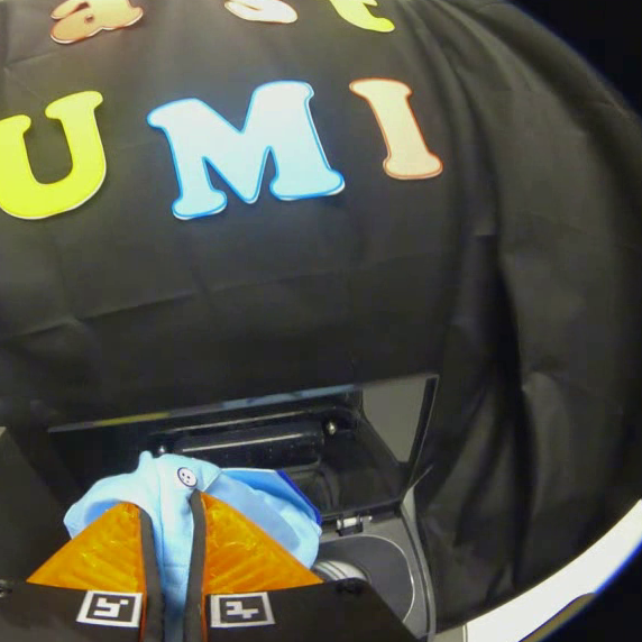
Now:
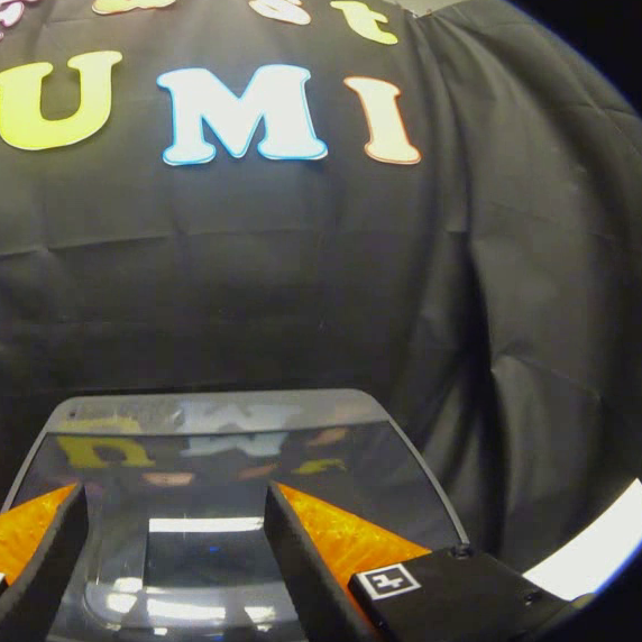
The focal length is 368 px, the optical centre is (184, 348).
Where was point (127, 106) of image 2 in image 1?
[122, 154]
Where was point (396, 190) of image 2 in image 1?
[419, 208]
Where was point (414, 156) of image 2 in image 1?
[435, 166]
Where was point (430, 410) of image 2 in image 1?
[466, 415]
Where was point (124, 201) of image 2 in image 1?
[142, 263]
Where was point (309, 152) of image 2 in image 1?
[324, 186]
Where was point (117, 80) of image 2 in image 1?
[104, 126]
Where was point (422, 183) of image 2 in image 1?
[446, 194]
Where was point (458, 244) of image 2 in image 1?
[487, 249]
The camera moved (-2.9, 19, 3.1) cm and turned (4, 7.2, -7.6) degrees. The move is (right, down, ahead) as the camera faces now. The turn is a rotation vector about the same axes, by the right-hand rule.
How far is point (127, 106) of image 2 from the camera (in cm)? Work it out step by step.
Match in image 1: (122, 154)
Lens distortion: too large to triangulate
Depth by eye ~ 64.0 cm
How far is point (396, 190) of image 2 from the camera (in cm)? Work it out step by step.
Match in image 1: (419, 208)
Lens distortion: too large to triangulate
Depth by eye ~ 68.8 cm
